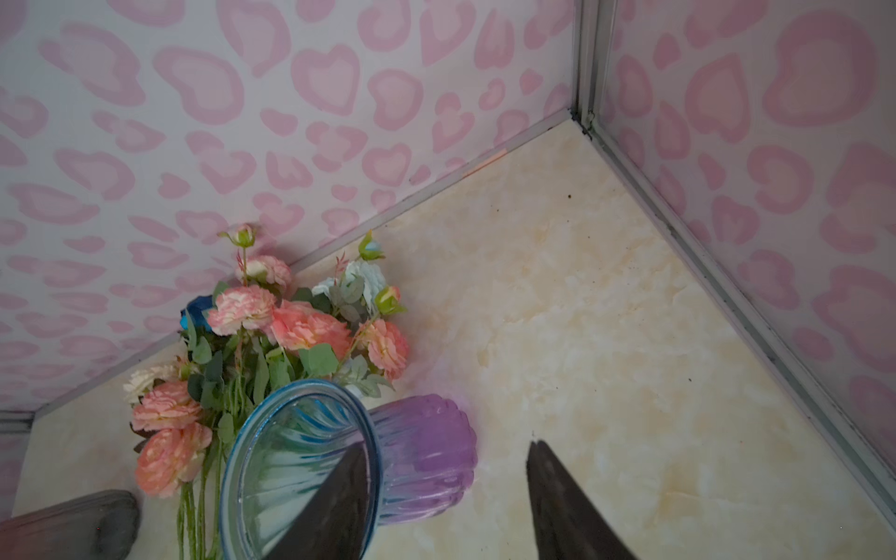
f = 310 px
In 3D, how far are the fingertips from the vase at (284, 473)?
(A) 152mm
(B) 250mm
(A) 152mm
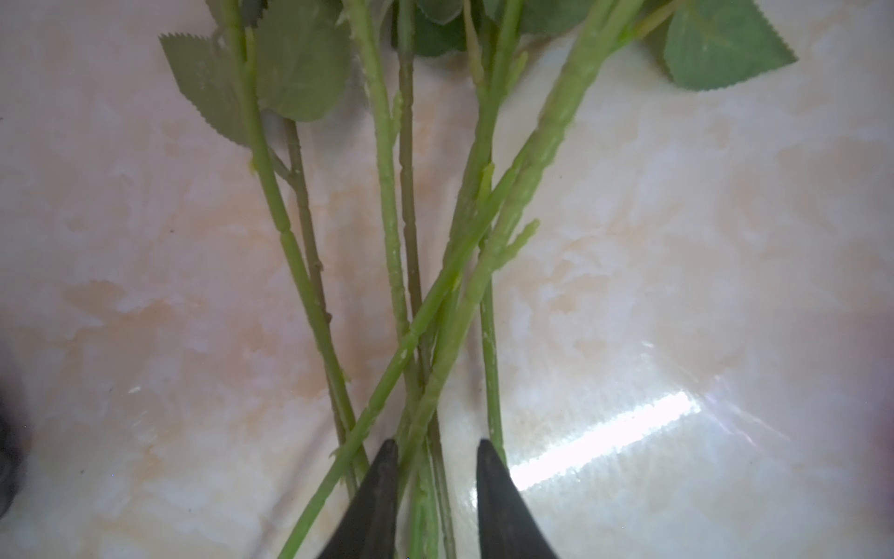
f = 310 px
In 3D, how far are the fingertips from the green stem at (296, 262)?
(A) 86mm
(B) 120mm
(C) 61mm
(A) 86mm
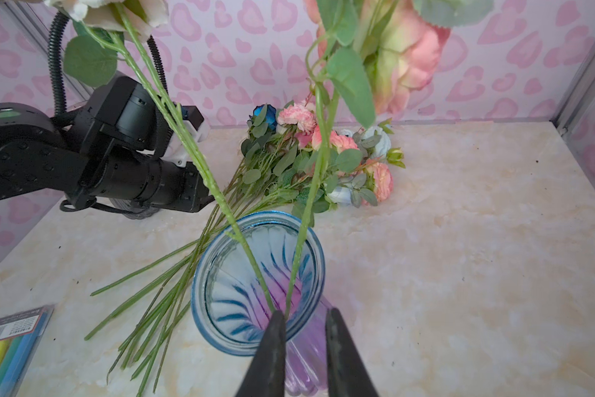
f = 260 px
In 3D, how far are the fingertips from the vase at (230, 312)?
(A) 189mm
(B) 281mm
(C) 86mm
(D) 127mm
(D) 127mm
